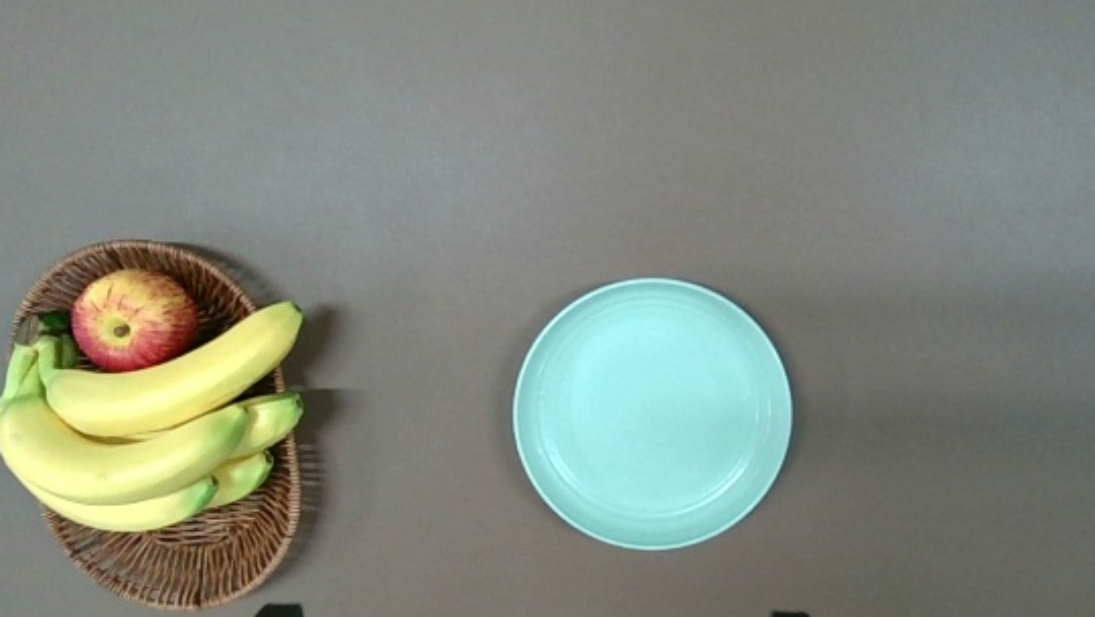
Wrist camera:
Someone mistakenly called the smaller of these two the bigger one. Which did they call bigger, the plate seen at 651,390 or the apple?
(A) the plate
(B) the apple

(B)

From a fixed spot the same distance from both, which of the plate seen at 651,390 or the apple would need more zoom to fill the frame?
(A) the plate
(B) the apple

(B)

